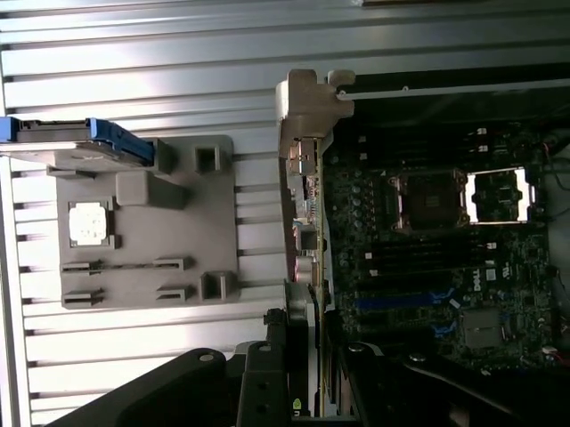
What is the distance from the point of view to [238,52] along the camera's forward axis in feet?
1.44

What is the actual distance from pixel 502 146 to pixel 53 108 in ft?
1.84

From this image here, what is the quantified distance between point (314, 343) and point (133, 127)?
0.40m

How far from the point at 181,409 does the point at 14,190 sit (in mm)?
475

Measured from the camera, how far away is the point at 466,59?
1.454ft

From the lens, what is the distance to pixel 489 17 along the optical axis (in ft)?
1.46

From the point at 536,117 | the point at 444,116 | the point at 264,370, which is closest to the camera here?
the point at 264,370

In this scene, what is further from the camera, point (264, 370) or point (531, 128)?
point (531, 128)

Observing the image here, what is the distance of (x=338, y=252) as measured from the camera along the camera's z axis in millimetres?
422

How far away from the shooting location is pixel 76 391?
439 millimetres

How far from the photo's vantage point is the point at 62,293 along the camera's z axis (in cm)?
43.1

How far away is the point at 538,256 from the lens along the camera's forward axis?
0.43 metres

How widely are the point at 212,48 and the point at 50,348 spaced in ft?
1.41

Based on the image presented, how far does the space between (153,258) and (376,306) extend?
0.911 ft

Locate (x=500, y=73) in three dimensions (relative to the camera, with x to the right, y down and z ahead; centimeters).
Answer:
(17.1, -11.4, 27.3)

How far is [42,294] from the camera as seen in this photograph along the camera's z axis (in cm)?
43.8

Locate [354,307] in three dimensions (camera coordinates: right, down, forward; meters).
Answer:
(0.084, 0.108, 0.422)

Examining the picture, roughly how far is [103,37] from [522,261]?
0.59m

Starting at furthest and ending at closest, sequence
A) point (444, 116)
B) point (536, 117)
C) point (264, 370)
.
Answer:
point (536, 117) > point (444, 116) > point (264, 370)

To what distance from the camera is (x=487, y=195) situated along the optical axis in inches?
16.73

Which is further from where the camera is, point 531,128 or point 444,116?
point 531,128

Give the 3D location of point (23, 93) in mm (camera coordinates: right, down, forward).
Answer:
(-329, -157, 438)
